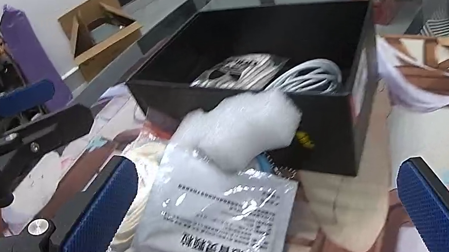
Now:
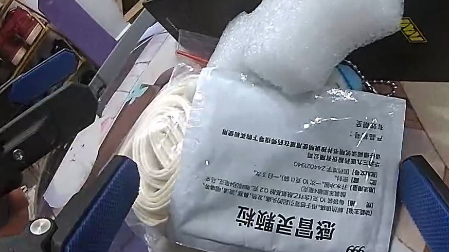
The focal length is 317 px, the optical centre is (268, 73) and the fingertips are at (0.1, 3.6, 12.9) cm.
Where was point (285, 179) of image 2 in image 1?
[214, 220]
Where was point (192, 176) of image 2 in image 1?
[155, 210]
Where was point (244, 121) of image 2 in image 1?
[193, 181]
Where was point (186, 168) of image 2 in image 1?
[152, 205]
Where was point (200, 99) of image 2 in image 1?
[165, 163]
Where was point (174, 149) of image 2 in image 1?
[142, 191]
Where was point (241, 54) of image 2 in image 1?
[197, 141]
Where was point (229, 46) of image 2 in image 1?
[188, 133]
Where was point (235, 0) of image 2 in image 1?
[196, 100]
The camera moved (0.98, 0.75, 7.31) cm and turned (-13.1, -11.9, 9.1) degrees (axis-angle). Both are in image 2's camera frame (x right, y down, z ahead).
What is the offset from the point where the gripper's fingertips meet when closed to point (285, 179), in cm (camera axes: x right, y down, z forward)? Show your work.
In image 1: (214, 220)
Lens distortion: too large to triangulate
Estimated depth ≈ 10.5 cm
Right of the camera ≈ 0.6 cm
Down from the camera ≈ 3.7 cm
Offset = (right, down, depth) - fingertips = (0.6, 3.7, 10.5) - (0.1, 3.6, 12.9) = (0.5, 0.1, -2.4) cm
If I closed now, would that point be between the fingertips? yes
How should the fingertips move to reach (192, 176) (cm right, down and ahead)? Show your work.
In image 1: (155, 210)
Lens distortion: too large to triangulate
Estimated depth ≈ 11.0 cm
Right of the camera ≈ -2.8 cm
Down from the camera ≈ 3.8 cm
Offset = (right, down, depth) - fingertips = (-2.8, 3.8, 11.0) - (0.1, 3.6, 12.9) = (-2.9, 0.2, -1.9) cm
If I closed now, would that point be between the fingertips? maybe
